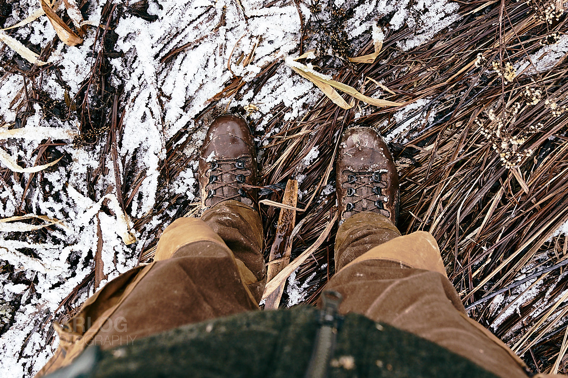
Tell me which of the brown leather hiking boot located at column 366, row 175 and the brown trouser leg located at column 175, row 282 sits nearer to the lens.
The brown trouser leg.
What gripper opening do I need for the brown leather hiking boot located at column 366, row 175 (cm)?
About 11.9cm.
To grasp the wood splinter located at column 282, row 242, what opening width is needed (cm)?
About 3.5cm.
